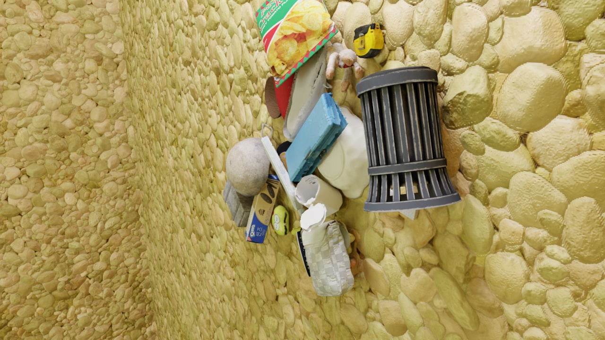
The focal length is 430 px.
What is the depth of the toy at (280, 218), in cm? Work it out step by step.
Edges: (279, 205), (280, 235)
Real size ≈ 9.1 cm
Size in the image = √((280 - 279)² + (235 - 205)²) = 30 px
Distance from the camera = focal length × real size / size in the image = 430 × 9.1 / 30 = 130.4 cm
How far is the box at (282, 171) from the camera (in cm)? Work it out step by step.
Edges: (263, 136), (302, 213)
Real size ≈ 22.9 cm
Size in the image = √((302 - 263)² + (213 - 136)²) = 86 px
Distance from the camera = focal length × real size / size in the image = 430 × 22.9 / 86 = 114.5 cm
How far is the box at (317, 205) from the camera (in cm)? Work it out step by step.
Edges: (310, 174), (310, 230)
Real size ≈ 13.1 cm
Size in the image = 230 - 174 = 56 px
Distance from the camera = focal length × real size / size in the image = 430 × 13.1 / 56 = 100.6 cm
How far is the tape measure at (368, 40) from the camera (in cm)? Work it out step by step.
Edges: (369, 24), (369, 58)
Real size ≈ 6.9 cm
Size in the image = 58 - 24 = 34 px
Distance from the camera = focal length × real size / size in the image = 430 × 6.9 / 34 = 87.3 cm
